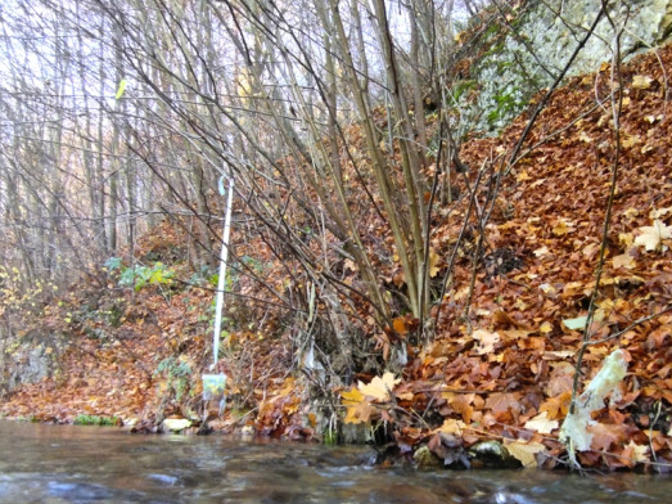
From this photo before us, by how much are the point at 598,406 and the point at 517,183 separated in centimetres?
459

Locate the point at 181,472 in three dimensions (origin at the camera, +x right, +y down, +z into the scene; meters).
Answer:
(-0.75, 1.11, 3.48)

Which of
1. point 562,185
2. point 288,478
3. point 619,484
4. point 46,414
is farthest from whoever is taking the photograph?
point 46,414

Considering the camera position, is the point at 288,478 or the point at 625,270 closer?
the point at 288,478

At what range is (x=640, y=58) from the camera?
313 inches

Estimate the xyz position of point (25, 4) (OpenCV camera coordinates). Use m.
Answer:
(-3.78, -3.02, 9.63)

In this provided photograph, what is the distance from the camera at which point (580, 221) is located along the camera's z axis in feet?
19.4

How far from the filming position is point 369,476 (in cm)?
318

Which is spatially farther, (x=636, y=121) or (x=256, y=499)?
(x=636, y=121)

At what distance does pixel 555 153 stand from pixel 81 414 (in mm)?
6817

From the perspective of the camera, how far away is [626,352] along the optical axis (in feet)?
11.4

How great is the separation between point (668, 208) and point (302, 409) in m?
3.27

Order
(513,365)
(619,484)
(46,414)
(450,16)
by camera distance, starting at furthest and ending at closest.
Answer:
1. (46,414)
2. (450,16)
3. (513,365)
4. (619,484)

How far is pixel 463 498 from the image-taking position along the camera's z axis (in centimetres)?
263

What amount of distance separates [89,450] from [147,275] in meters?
4.17

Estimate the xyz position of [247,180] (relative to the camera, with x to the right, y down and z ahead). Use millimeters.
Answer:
(-558, -453, 4760)

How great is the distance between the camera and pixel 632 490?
2.55m

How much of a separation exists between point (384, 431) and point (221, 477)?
1.10 meters

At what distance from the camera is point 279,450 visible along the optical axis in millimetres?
4365

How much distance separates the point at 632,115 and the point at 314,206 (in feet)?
13.4

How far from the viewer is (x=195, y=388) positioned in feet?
22.6

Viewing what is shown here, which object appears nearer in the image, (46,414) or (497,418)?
(497,418)

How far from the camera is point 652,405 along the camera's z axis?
125 inches
